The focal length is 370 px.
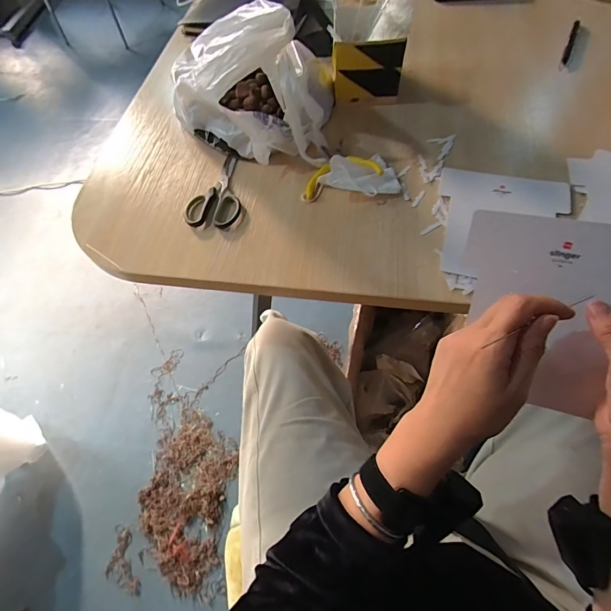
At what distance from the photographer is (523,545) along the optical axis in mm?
442

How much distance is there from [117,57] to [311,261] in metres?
2.557

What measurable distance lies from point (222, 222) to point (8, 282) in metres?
1.441

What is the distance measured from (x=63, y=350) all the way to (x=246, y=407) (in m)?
1.035

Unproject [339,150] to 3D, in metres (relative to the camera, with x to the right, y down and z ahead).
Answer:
(0.051, -0.235, 0.553)

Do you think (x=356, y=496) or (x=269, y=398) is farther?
(x=269, y=398)

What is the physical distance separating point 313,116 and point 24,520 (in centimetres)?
130.5

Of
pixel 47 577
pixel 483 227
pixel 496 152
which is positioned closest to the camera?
pixel 483 227

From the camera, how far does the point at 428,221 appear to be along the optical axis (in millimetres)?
483

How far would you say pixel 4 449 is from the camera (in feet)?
3.371

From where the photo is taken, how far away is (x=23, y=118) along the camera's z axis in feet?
6.612

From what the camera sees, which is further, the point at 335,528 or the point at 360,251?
the point at 360,251

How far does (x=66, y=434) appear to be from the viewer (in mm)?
1139

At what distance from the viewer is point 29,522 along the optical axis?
3.416 ft

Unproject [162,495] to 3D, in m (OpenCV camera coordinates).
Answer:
(-0.406, 0.539, 1.042)

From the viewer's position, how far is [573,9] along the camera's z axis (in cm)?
70.6

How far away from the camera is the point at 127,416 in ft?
3.807

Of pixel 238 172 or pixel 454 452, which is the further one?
pixel 238 172

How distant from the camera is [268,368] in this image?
60.3 cm

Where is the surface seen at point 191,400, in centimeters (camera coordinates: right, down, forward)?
(-36.7, 30.4, 117.9)

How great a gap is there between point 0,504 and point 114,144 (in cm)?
111.2

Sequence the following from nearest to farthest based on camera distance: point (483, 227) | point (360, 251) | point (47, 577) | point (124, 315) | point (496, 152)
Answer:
point (483, 227) → point (360, 251) → point (496, 152) → point (47, 577) → point (124, 315)

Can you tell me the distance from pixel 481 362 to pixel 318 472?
1.046 ft
